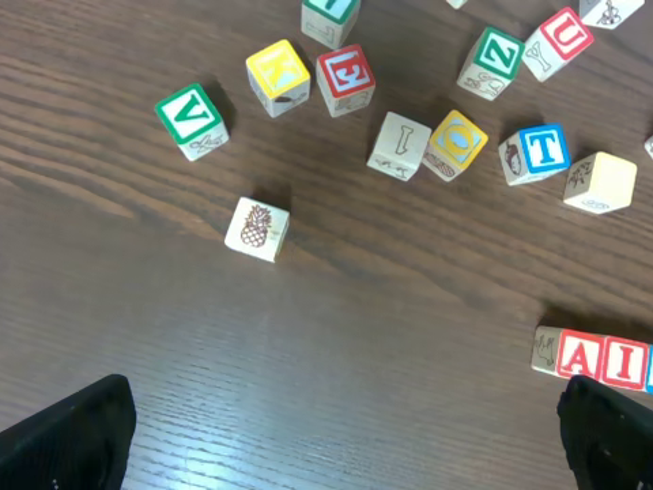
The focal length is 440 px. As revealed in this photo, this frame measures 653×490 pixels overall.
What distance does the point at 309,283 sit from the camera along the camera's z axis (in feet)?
0.943

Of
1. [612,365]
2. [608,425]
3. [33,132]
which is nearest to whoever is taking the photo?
[608,425]

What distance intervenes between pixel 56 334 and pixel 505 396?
28.7 centimetres

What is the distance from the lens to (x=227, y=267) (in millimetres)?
285

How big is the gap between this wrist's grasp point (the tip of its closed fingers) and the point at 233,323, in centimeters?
19.6

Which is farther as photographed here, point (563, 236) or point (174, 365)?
point (563, 236)

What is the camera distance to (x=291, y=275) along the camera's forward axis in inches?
11.31

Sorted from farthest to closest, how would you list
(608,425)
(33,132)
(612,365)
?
1. (33,132)
2. (612,365)
3. (608,425)

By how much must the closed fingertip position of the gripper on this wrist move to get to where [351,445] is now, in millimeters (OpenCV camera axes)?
(13, 93, 182)

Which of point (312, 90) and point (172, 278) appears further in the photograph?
point (312, 90)

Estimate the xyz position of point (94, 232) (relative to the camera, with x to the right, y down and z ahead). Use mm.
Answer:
(-145, -8, 282)

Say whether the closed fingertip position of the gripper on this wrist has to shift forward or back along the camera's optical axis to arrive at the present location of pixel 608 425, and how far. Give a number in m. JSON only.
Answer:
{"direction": "back", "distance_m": 0.022}

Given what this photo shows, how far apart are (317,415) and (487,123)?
0.757 feet

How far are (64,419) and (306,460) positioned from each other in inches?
8.80

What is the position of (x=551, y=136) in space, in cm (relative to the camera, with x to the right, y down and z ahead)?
(14.6, -7.0, 28.0)

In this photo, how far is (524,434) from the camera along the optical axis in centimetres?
28.6

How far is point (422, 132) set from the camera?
10.78 inches

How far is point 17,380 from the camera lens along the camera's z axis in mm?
268

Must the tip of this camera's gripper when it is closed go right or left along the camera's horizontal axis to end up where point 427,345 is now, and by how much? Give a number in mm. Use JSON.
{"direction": "right", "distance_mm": 64}

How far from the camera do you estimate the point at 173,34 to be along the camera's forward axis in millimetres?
301

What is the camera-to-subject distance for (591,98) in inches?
12.56

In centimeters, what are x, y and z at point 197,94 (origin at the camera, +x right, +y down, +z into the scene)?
(-7.6, -9.0, 26.6)

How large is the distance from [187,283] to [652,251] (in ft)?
1.067

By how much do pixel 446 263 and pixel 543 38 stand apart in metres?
0.165

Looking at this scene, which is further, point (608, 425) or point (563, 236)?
point (563, 236)

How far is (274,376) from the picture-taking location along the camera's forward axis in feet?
0.916

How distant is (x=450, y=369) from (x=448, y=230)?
9.2 centimetres
